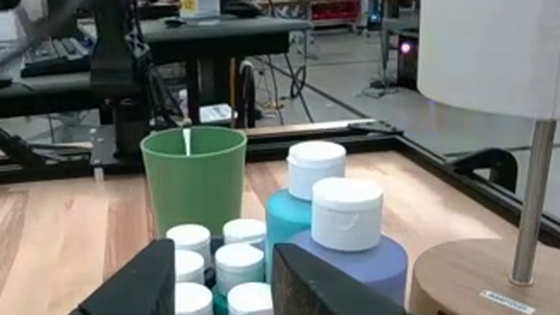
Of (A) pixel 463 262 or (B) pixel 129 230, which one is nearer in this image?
(A) pixel 463 262

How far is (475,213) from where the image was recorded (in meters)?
0.637

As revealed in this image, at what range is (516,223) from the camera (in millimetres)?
609

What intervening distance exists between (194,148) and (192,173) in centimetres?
6.6

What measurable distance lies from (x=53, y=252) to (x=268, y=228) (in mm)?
321

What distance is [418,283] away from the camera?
1.386 ft

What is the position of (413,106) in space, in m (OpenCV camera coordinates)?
(0.870, -0.338, 3.978)

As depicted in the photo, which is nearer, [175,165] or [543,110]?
[543,110]

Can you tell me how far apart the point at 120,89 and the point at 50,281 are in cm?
29.9

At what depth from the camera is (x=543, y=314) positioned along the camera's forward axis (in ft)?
1.274

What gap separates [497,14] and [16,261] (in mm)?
441

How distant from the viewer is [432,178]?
0.733 meters

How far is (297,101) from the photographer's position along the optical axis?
3701 mm

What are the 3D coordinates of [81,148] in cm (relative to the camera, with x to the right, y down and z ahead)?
(-29.4, -1.4, 78.3)

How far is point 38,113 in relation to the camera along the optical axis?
1.032 meters

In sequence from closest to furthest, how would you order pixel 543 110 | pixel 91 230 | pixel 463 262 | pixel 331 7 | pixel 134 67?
1. pixel 543 110
2. pixel 463 262
3. pixel 91 230
4. pixel 134 67
5. pixel 331 7

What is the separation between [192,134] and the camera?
1.573 feet

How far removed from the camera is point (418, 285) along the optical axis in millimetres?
421

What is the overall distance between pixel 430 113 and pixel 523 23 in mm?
3537

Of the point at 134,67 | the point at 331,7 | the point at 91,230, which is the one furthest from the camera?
the point at 331,7

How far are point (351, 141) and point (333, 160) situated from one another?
577 mm

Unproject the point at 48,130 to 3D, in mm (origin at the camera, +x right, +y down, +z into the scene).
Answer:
(-460, -53, 1044)
